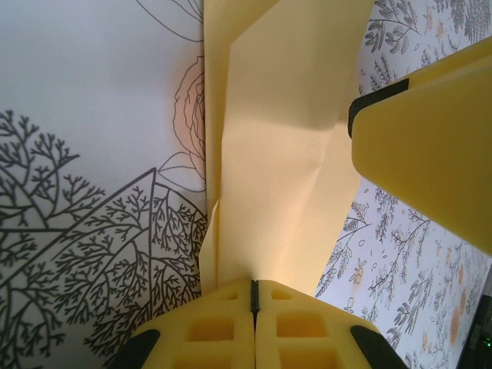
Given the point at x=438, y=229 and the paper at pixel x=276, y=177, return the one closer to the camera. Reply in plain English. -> Between the point at x=438, y=229 and the paper at pixel x=276, y=177, the one that comes first in depth is the paper at pixel x=276, y=177.
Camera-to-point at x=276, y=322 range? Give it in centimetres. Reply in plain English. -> The scene depth at the point at x=276, y=322 is 6.8cm.
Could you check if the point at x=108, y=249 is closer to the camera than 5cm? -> No.
